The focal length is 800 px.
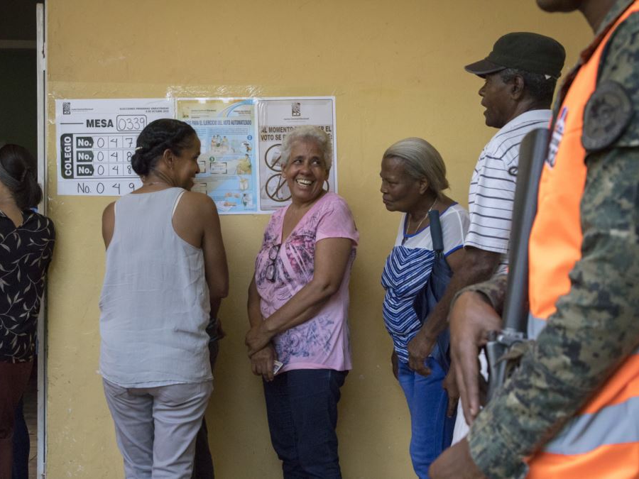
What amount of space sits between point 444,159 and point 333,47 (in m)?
0.78

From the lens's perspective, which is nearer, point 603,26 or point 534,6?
point 603,26

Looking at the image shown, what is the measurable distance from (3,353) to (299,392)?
136 centimetres

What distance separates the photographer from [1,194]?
11.9ft

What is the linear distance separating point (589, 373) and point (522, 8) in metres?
3.34

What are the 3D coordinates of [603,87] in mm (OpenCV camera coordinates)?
(377, -202, 1077)

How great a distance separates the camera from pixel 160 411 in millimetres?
3107

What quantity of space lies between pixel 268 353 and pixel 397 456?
1.01m

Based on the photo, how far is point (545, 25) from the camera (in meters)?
4.06

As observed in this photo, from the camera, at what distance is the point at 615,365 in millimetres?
1077

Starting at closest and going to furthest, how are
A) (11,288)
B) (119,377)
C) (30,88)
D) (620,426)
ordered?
(620,426), (119,377), (11,288), (30,88)

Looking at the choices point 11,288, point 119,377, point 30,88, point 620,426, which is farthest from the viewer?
point 30,88

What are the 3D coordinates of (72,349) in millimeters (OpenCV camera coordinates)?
(-1200, 534, 3821)

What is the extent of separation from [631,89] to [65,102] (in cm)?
325

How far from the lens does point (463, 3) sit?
401 centimetres

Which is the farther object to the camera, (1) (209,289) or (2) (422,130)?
(2) (422,130)

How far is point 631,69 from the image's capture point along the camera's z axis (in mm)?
1055

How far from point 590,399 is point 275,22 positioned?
3149 mm

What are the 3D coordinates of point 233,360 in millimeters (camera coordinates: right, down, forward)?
(-430, 605, 3958)

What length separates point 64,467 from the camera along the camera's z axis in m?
3.82

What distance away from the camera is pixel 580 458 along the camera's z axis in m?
1.12

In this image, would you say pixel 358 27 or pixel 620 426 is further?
pixel 358 27

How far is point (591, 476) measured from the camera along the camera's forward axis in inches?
44.0
